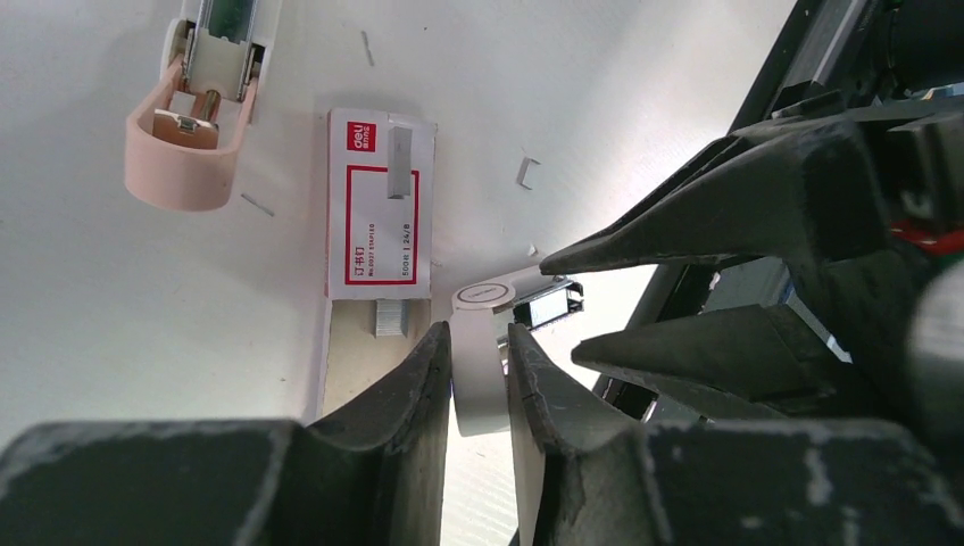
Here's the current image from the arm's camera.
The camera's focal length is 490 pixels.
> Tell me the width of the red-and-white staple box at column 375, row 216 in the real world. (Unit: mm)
38 millimetres
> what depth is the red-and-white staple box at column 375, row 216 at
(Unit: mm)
178 millimetres
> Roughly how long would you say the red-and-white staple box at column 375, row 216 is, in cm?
6.8 centimetres
